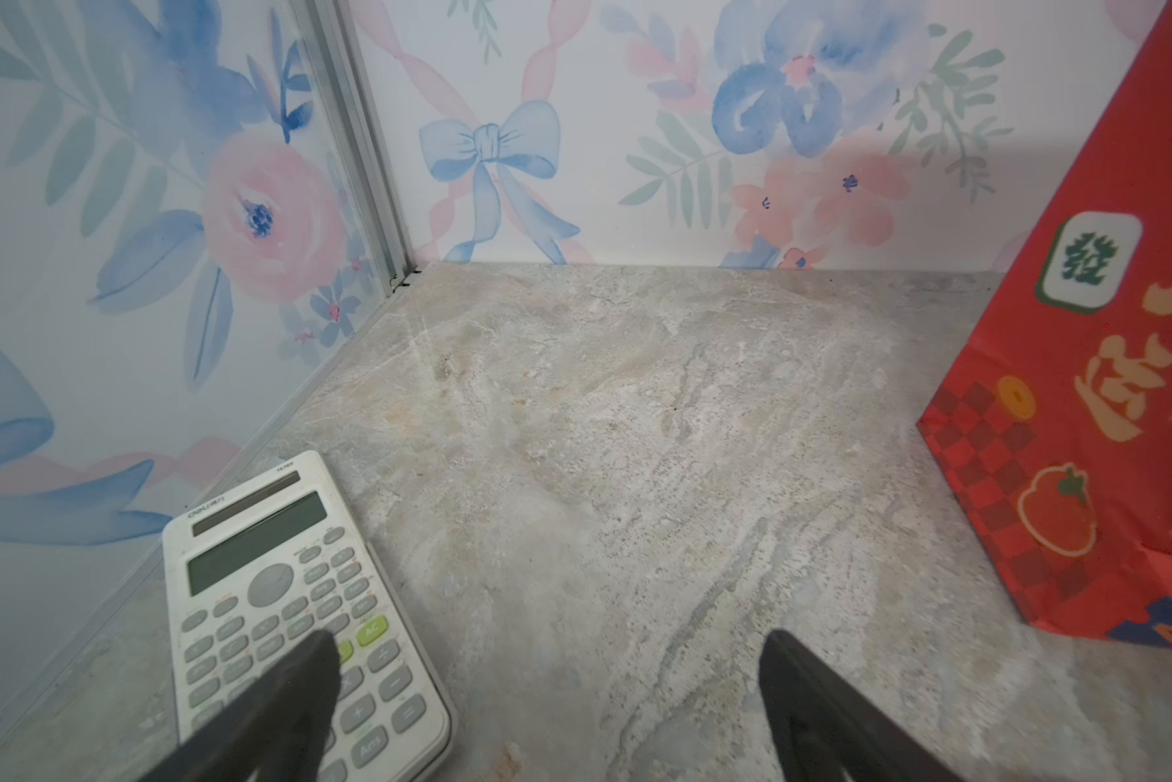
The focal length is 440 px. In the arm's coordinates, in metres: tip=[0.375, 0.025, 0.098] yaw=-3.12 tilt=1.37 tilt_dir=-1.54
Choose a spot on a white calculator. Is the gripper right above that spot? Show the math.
White calculator: at (271, 563)
Going straight down, the gripper lands at: (571, 778)
Error right in the picture ~ -0.132 m
Error up in the picture ~ 0.074 m
Picture right, in the arm's axes = (cos(yaw), sin(yaw)) = (cos(-3.12), sin(-3.12)) = (-1.000, -0.022)
Picture up, in the arm's axes = (-sin(yaw), cos(yaw)) = (0.022, -1.000)
Move = error right * picture right + error up * picture up = -0.132 * (-1.000, -0.022) + 0.074 * (0.022, -1.000) = (0.134, -0.071) m
New position = tip + move = (0.375, 0.025) + (0.134, -0.071) = (0.509, -0.046) m
Distance to move = sqrt(0.134**2 + (-0.071)**2) = 0.152 m
Lined up (within 0.02 m)? 0.152 >= 0.02, so no
